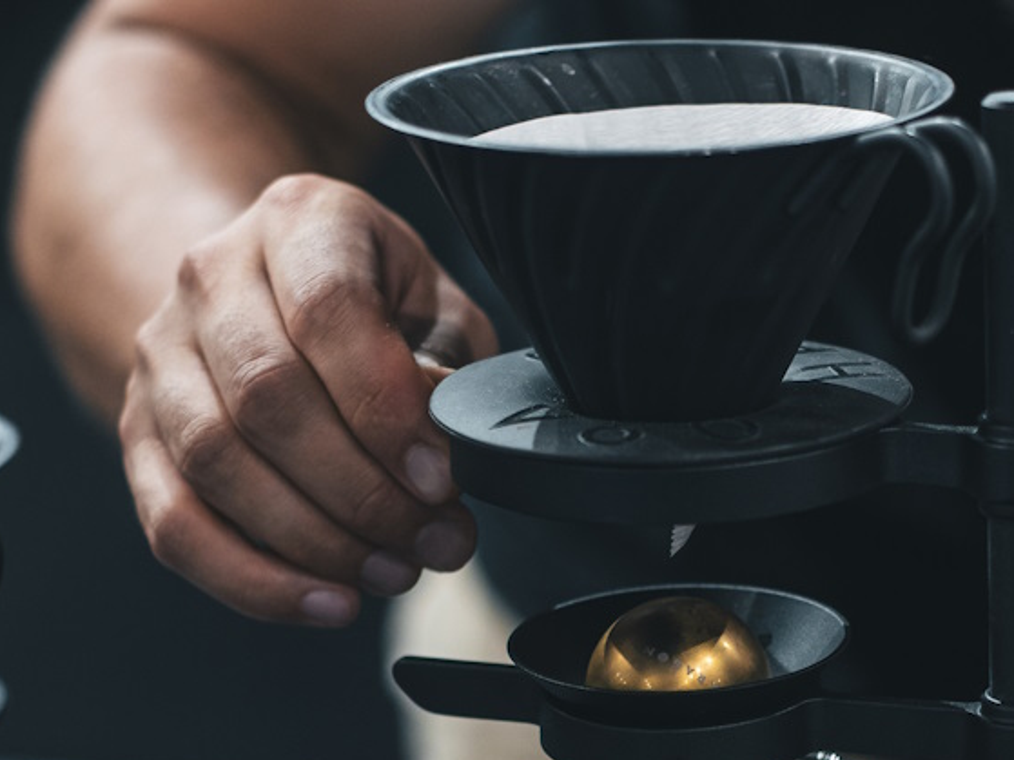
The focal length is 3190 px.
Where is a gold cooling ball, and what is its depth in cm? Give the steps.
Location: (677, 648)
Opposite edges: (594, 652), (760, 644)
Apparent span = √((760 - 594)² + (652 - 644)²) = 166 px
True span ≈ 3.4 cm
Depth = focal length × true span / apparent span = 3190 × 3.4 / 166 = 65.3 cm
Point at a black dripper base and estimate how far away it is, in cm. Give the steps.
Location: (670, 450)
Opposite edges: (452, 450), (906, 407)
Apparent span = √((906 - 452)² + (450 - 407)²) = 456 px
True span ≈ 8.7 cm
Depth = focal length × true span / apparent span = 3190 × 8.7 / 456 = 60.9 cm
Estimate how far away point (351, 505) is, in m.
0.752
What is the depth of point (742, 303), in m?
0.602
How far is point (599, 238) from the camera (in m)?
0.594
